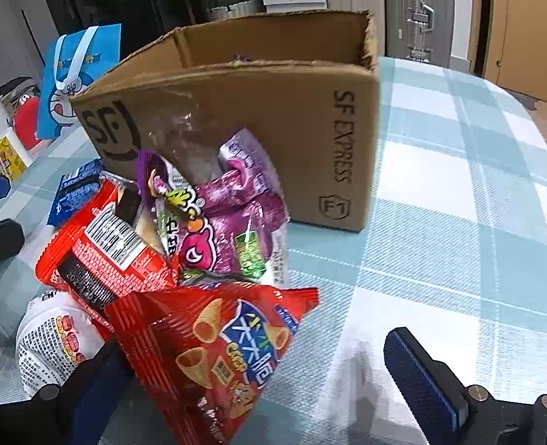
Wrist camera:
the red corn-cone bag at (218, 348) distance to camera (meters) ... 0.111
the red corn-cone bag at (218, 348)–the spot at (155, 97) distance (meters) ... 0.150
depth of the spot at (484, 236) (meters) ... 0.194
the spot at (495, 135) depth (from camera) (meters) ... 0.283
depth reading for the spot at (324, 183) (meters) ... 0.182
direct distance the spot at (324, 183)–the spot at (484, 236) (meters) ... 0.142
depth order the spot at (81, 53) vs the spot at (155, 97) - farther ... spot at (81, 53)
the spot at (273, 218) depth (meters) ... 0.182
